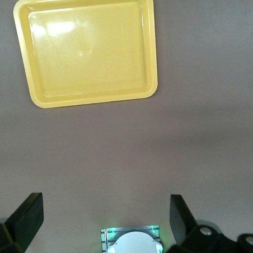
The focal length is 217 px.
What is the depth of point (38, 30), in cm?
54.7
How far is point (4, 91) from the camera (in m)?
0.58
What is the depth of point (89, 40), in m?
0.56
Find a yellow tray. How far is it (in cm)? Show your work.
Position in the image: (88, 46)
Opposite edges: (22, 54), (156, 41)
Size in the image = sqrt((156 - 22)^2 + (54 - 41)^2) = 135 px
True size: about 33.8 cm
Distance = focal length * true size / size in the image = 217 * 33.8 / 135 = 54.3 cm
